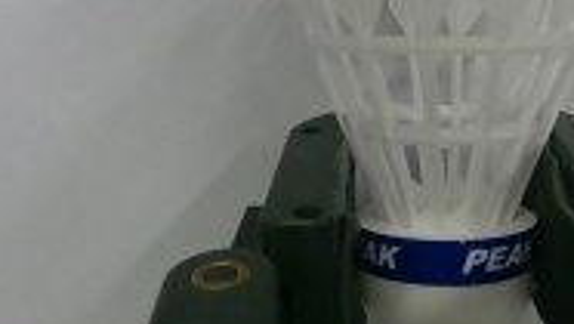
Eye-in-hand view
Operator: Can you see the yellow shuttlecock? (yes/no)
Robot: No.
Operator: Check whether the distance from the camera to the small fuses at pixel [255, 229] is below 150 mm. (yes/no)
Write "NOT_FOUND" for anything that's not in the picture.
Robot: NOT_FOUND
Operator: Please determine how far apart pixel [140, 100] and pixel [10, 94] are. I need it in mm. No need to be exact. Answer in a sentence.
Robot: The 3D distance between pixel [140, 100] and pixel [10, 94] comes to 21 mm.
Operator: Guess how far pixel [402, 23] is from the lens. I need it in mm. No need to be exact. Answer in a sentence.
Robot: Pixel [402, 23] has a depth from the camera of 64 mm.
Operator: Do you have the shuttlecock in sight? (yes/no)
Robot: Yes.
